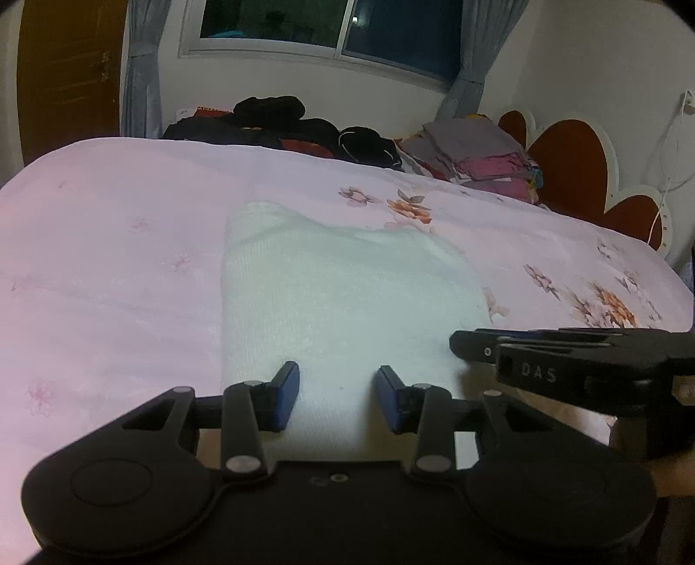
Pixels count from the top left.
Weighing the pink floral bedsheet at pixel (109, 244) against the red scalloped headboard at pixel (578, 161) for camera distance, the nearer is the pink floral bedsheet.
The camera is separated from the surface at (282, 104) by 1.22 m.
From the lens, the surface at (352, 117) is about 1.73 m away.
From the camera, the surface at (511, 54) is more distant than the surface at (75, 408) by 1.35 m.
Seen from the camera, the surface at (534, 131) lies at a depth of 1.49 m.
